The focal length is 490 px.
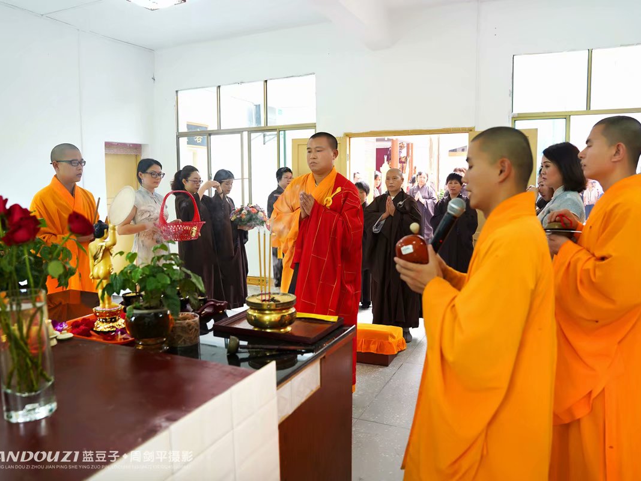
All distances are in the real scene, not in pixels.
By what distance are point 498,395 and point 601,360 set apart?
577 millimetres

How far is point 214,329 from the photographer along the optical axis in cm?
173

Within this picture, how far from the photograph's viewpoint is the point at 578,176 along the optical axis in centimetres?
278

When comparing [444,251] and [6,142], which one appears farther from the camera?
[6,142]

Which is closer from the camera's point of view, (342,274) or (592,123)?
(342,274)

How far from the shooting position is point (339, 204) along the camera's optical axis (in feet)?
10.0

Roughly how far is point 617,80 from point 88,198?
5555 mm

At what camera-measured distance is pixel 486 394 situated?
1358 millimetres

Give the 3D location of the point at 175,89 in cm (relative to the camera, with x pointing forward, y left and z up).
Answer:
(792, 236, 245)

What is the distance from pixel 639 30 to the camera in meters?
5.17

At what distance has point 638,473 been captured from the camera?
1660 mm

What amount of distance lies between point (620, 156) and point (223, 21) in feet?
19.8

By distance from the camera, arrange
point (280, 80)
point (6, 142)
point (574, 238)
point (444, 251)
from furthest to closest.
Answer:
point (280, 80) > point (6, 142) > point (444, 251) > point (574, 238)

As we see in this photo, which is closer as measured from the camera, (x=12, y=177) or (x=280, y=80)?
(x=12, y=177)

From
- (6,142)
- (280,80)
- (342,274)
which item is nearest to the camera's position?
(342,274)

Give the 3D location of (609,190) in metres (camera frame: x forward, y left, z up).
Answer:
(1.75, -1.04, 0.18)

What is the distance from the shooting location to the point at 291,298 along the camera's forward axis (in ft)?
5.57

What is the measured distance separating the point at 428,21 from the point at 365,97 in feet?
3.81

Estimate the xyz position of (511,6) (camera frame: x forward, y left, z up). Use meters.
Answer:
(5.61, -2.20, 2.70)

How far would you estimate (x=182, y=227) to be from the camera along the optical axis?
2947 millimetres

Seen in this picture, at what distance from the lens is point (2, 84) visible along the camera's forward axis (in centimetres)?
584

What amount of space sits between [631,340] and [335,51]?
5.76 meters

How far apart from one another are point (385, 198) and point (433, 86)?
2.08m
